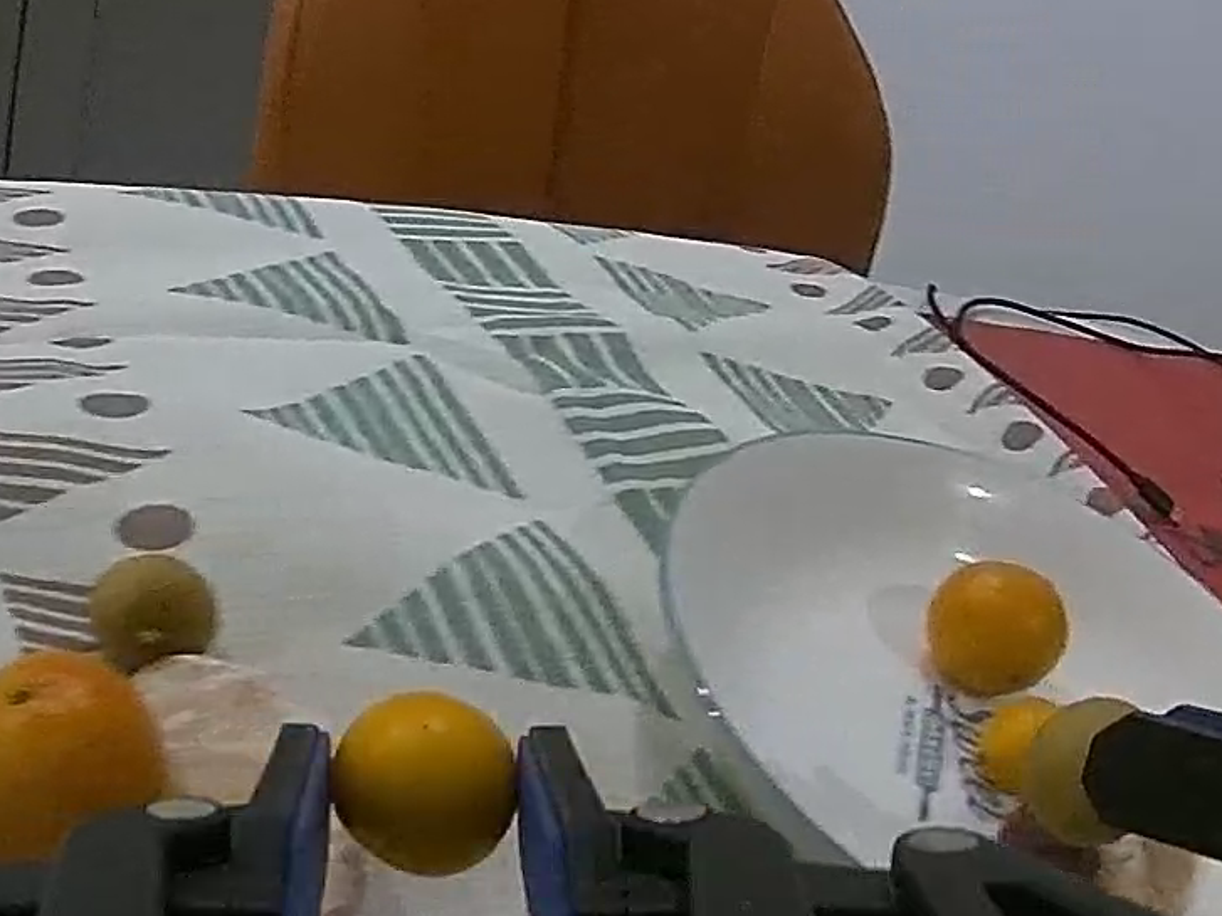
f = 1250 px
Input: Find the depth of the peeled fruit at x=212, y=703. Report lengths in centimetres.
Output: around 24.4 cm
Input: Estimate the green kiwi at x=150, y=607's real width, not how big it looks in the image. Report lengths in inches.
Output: around 1.1 in
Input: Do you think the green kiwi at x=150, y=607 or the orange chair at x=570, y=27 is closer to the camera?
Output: the green kiwi
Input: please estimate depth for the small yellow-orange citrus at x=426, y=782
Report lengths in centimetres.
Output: around 14.0 cm
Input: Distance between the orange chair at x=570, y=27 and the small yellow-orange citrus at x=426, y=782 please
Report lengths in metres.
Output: around 0.737 m
